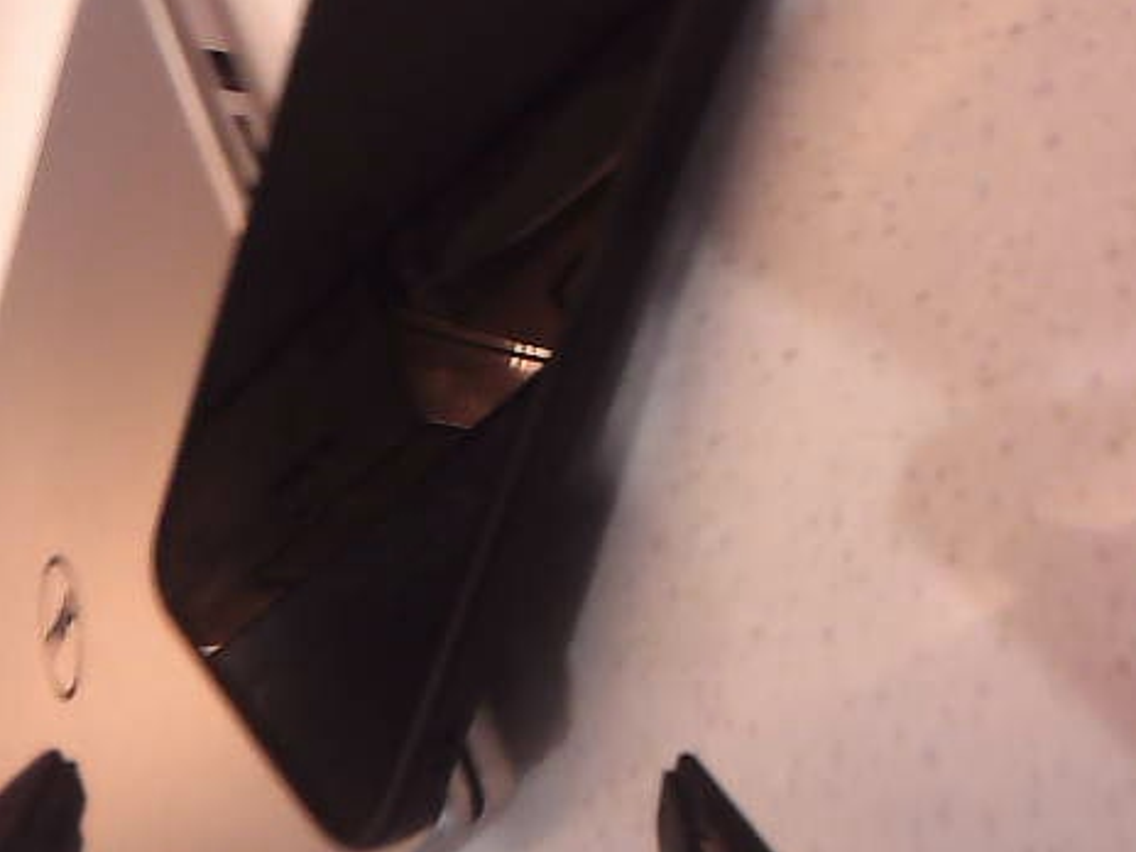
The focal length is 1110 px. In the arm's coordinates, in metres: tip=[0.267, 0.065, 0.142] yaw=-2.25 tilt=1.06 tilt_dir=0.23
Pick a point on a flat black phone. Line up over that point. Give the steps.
Flat black phone: pixel (419, 343)
Where the gripper would land: (796, 702)
Gap right in the image ≈ -0.062 m
Gap up in the image ≈ 0.041 m
Image right, in the arm's axes = (cos(yaw), sin(yaw)) = (cos(-2.25), sin(-2.25)) = (-0.628, -0.778)
Image up, in the arm's axes = (-sin(yaw), cos(yaw)) = (0.778, -0.628)
Move = gap right · image right + gap up · image up = -0.062 · (-0.628, -0.778) + 0.041 · (0.778, -0.628) = (0.071, 0.022) m
Target = tip + move = (0.267, 0.065) + (0.071, 0.022) = (0.338, 0.087) m
Length of the move = √(0.071² + 0.022²) = 0.074 m
Lined up before the move (within 0.02 m)? 0.074 ≥ 0.02, so no
